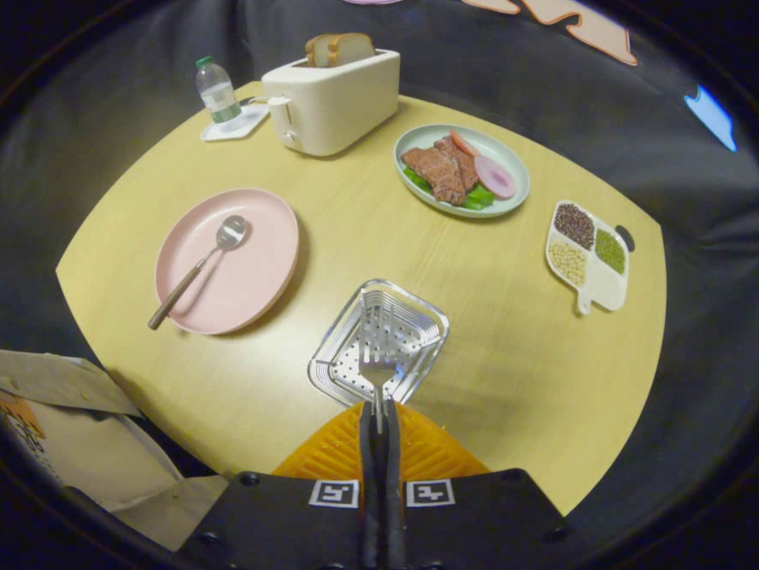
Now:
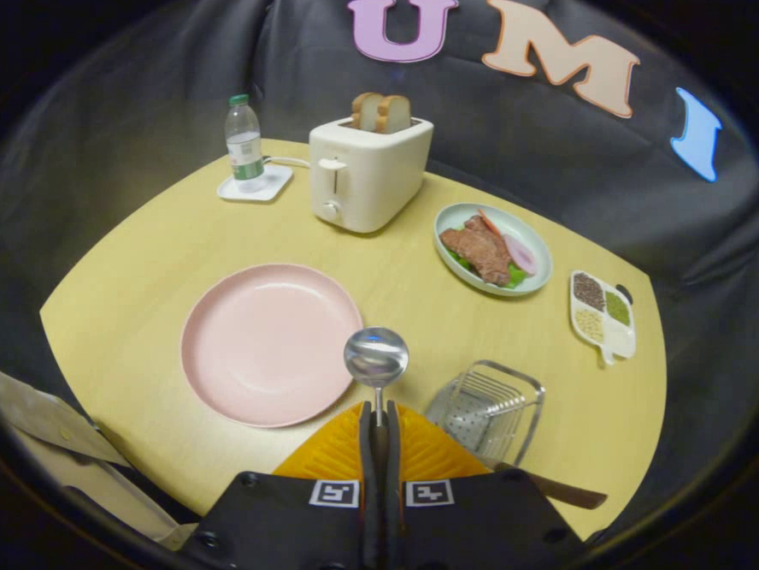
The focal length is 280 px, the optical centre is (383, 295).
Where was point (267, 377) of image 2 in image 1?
[220, 293]
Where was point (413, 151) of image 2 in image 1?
[373, 80]
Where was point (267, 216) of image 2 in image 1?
[241, 150]
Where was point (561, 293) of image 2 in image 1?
[540, 222]
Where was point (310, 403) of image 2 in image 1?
[248, 314]
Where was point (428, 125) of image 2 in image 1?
[392, 54]
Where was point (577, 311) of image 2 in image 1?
[555, 243]
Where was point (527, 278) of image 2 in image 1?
[497, 201]
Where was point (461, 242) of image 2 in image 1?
[421, 161]
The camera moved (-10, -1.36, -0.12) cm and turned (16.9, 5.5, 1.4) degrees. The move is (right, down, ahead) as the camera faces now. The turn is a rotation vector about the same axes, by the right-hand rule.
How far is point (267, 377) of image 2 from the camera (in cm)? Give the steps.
Match in image 1: (220, 293)
Lens distortion: too large to triangulate
Depth by eye: about 26.6 cm
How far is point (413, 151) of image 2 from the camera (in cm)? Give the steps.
Match in image 1: (373, 80)
Lens distortion: too large to triangulate
Depth by eye: about 36.1 cm
